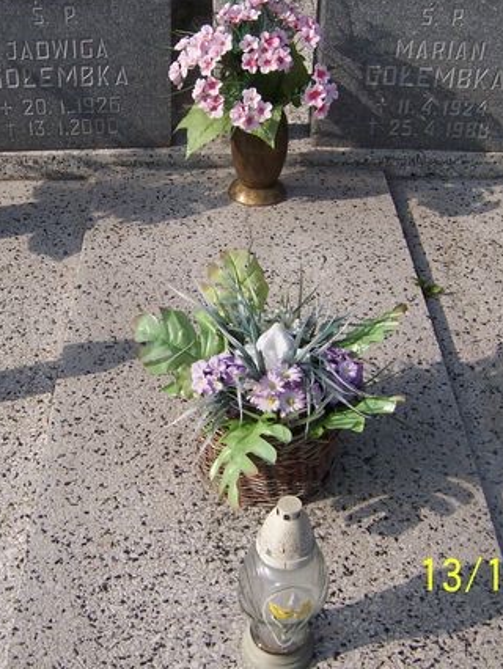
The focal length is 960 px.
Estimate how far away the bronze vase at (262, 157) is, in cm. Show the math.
Edges: (282, 116), (281, 201)
Real size ≈ 17.7 cm
Apparent size = √((282 − 281)² + (201 − 116)²) = 85 px
Depth = focal length × real size ÷ apparent size = 960 × 17.7 ÷ 85 = 199.9 cm
